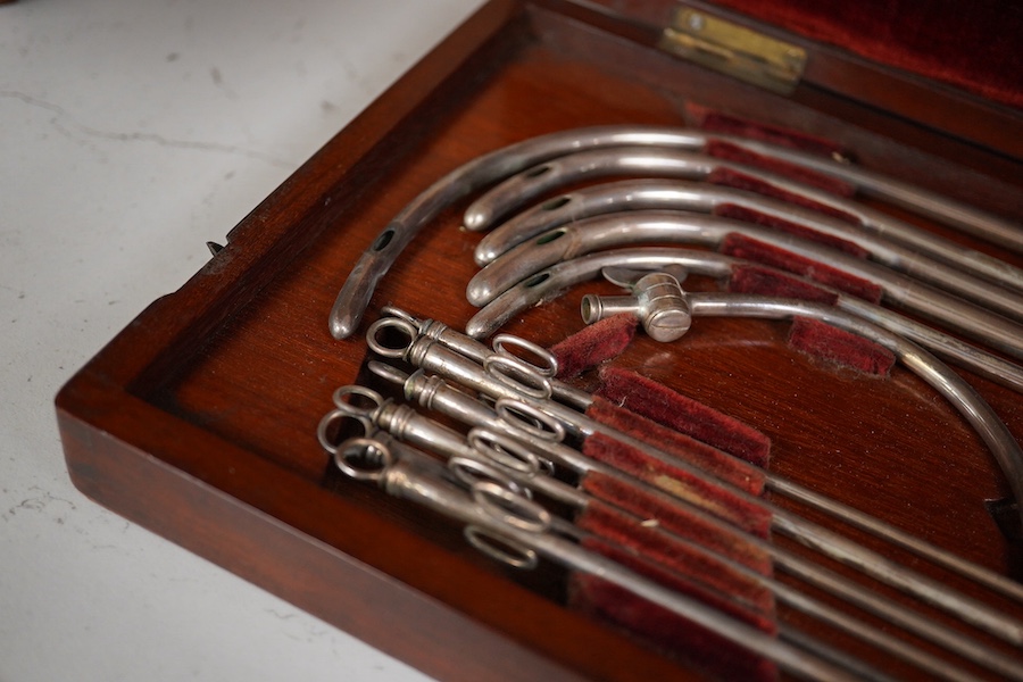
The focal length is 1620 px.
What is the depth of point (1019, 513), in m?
0.392
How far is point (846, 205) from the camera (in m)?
0.454
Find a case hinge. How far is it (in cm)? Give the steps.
Location: (734, 50)
Opposite edges: (667, 26), (801, 74)
Apparent size = √((801 - 667)² + (74 - 26)²) = 142 px
Actual size ≈ 4.3 cm
Distance from the camera = focal length · actual size / apparent size = 1620 · 4.3 / 142 = 49.1 cm
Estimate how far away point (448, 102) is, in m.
0.468
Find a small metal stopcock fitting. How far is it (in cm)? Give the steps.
Location: (646, 306)
Opposite edges: (582, 302), (690, 310)
Apparent size = √((690 - 582)² + (310 - 302)²) = 108 px
Actual size ≈ 2.8 cm
Distance from the camera = focal length · actual size / apparent size = 1620 · 2.8 / 108 = 42.0 cm
